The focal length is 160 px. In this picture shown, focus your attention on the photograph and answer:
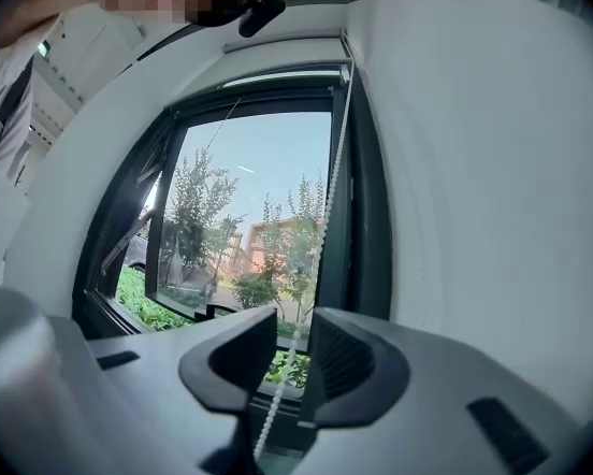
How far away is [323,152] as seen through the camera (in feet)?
1.447

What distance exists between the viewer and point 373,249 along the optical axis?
0.184m

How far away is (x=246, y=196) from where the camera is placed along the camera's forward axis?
476mm

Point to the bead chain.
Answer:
(295,337)

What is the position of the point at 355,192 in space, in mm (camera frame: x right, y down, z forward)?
(96, -72, 250)

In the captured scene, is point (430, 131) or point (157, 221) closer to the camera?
point (430, 131)

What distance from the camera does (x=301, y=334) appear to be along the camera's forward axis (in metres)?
0.403

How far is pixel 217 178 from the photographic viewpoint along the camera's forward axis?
19.79 inches

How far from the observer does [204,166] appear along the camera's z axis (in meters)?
0.519

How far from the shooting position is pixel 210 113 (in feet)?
1.551

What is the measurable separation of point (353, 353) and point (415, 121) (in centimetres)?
20.2

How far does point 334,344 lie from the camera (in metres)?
0.082

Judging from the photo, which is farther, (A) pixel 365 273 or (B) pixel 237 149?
(B) pixel 237 149

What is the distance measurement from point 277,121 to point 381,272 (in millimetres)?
563

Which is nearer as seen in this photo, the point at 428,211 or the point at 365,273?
the point at 428,211

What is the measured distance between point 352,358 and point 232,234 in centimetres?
46.7

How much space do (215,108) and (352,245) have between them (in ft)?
2.117

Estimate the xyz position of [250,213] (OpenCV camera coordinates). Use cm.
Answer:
(-13.6, -7.1, 46.8)
